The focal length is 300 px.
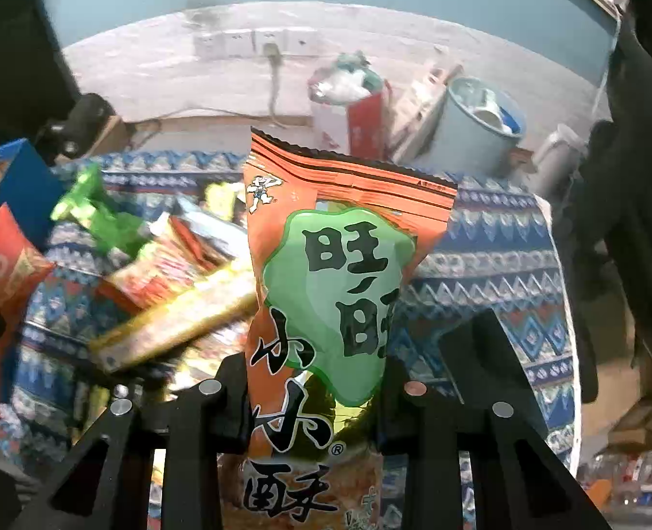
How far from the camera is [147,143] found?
75.8 cm

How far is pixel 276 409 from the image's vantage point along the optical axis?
0.239 feet

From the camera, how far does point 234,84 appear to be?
675mm

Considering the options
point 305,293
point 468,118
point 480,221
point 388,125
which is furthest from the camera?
point 388,125

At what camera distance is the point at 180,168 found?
275 mm

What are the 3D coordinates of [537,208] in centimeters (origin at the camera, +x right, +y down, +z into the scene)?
(25.0, -6.4, 28.5)

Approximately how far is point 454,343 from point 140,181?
35.1cm

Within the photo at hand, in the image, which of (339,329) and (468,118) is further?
(468,118)

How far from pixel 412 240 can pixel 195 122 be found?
910 mm

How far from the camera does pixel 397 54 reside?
588 mm

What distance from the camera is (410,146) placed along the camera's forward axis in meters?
0.712

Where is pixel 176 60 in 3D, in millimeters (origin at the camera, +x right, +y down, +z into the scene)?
(-389, -540, 581)

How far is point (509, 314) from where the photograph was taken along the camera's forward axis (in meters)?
0.249

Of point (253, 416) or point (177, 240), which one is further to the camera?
point (177, 240)

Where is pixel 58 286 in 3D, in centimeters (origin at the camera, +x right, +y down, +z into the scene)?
(-27.1, 2.3, 21.3)

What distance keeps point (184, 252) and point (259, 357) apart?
16.0 cm

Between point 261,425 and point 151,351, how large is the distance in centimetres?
15.5

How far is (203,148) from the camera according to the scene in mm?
755

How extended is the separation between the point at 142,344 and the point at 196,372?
0.045 m

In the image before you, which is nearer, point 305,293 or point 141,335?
point 305,293

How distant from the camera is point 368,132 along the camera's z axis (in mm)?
615

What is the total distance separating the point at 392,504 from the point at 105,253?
33.3 cm

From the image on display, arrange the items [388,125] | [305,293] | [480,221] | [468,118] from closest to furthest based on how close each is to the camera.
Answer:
[305,293]
[480,221]
[468,118]
[388,125]
